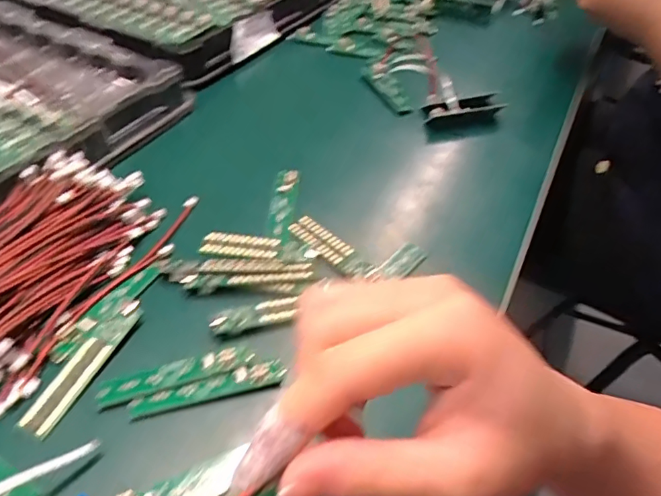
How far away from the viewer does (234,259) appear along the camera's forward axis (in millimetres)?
350

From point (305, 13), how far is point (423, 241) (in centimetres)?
36.7

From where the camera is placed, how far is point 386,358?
13.6cm

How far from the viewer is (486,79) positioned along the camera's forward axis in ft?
2.066

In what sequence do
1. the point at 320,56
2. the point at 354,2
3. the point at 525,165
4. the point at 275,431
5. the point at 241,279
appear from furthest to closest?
the point at 354,2
the point at 320,56
the point at 525,165
the point at 241,279
the point at 275,431

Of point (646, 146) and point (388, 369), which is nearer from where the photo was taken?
point (388, 369)

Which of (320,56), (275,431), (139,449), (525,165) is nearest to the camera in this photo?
(275,431)

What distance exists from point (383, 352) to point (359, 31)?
1.790ft

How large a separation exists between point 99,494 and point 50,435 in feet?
0.141

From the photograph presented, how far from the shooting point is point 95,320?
0.306m

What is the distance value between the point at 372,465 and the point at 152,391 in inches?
7.25

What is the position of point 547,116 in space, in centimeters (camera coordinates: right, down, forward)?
(22.9, -13.9, 53.1)

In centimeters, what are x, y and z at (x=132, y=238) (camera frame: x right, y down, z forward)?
(-13.9, -0.7, 35.3)

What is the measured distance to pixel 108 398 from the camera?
27.4 cm

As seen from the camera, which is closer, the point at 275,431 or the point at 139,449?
the point at 275,431

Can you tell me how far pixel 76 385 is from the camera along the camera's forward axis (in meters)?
0.282

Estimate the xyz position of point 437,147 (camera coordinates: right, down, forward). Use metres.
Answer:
(0.099, -0.093, 0.464)

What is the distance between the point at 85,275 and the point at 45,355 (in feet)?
0.195

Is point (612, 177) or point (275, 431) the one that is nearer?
point (275, 431)

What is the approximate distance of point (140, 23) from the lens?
1.821ft

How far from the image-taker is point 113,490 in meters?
0.253

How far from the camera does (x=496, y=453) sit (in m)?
0.137

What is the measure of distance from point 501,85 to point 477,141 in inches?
7.37
